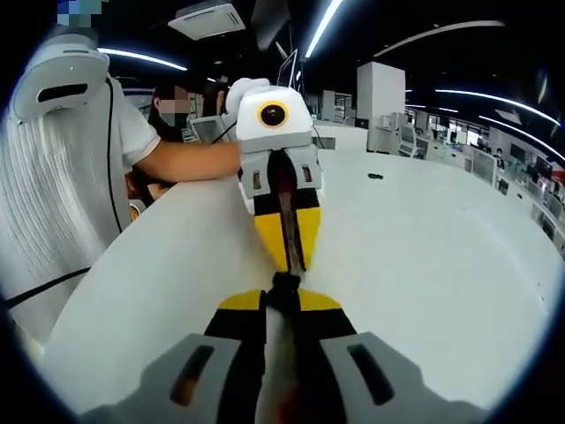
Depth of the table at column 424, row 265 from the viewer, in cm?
Approx. 14.5 centimetres.
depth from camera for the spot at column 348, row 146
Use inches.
Approx. 76.5 inches.
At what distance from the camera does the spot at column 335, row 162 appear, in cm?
Approx. 47.6 centimetres.
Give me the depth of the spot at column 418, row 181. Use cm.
Approx. 36.5 centimetres.
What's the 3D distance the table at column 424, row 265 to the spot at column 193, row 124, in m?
Approx. 1.532 metres.
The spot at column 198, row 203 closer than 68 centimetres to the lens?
Yes.
